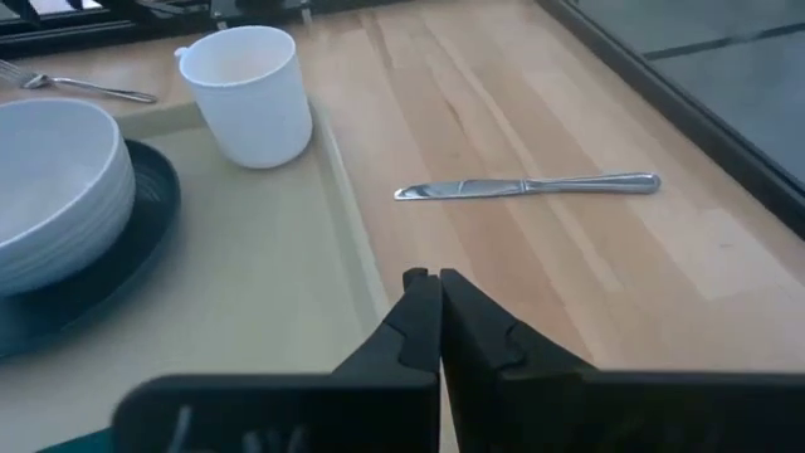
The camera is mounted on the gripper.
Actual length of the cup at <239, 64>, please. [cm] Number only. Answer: 11.4
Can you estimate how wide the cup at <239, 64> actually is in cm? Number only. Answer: 8.0
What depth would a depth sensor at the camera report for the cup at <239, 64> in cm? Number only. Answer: 33.7
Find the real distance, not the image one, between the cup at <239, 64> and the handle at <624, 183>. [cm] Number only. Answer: 33.5
